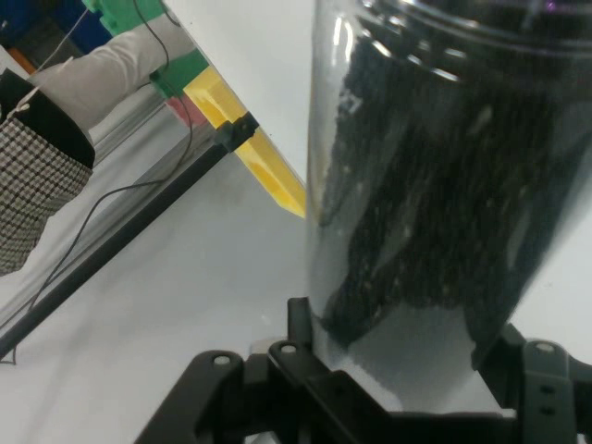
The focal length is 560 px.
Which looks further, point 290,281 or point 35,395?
point 35,395

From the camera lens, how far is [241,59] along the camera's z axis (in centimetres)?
56.1

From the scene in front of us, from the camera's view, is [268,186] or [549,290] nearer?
[549,290]

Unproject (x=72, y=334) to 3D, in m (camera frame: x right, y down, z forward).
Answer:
(-0.561, 0.284, 1.416)

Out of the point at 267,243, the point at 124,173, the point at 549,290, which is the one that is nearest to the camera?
the point at 549,290

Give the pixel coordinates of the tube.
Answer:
[443, 166]

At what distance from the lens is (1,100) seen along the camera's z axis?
1333 millimetres

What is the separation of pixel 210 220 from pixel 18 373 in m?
0.61

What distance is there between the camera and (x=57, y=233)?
6.479 feet

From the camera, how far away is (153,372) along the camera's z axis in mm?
1166

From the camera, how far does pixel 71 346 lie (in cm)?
138.1

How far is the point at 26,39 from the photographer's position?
3.00m

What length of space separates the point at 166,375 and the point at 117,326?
271 mm

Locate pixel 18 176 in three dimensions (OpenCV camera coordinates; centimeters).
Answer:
(-67.9, -11.1, 137.8)

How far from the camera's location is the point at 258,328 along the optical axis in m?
1.11

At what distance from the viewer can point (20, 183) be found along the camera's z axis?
1390 mm

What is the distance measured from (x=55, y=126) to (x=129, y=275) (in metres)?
0.43

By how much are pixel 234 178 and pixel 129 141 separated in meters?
1.01
